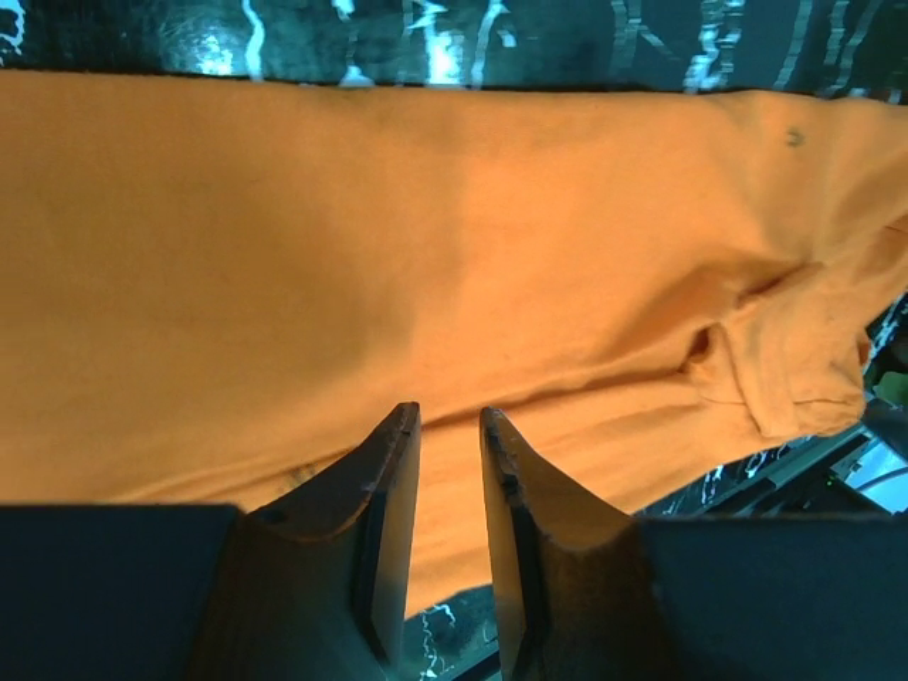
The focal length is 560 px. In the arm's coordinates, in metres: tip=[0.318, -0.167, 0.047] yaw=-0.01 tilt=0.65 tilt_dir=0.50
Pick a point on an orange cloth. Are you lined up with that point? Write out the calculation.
Orange cloth: at (244, 266)
Going straight down, the gripper lands at: (397, 365)
Offset right in the image ≈ -0.038 m
Offset up in the image ≈ 0.043 m
Image right, in the arm's axes = (cos(yaw), sin(yaw)) = (cos(-0.01), sin(-0.01)) = (1.000, -0.010)
Image up, in the arm's axes = (-sin(yaw), cos(yaw)) = (0.010, 1.000)
Move = offset right × image right + offset up × image up = -0.038 × (1.000, -0.010) + 0.043 × (0.010, 1.000) = (-0.038, 0.043) m
New position = tip + move = (0.318, -0.167) + (-0.038, 0.043) = (0.280, -0.124) m
Length of the move = √((-0.038)² + 0.043²) = 0.057 m
Lined up (within 0.02 m)? 0.057 ≥ 0.02, so no
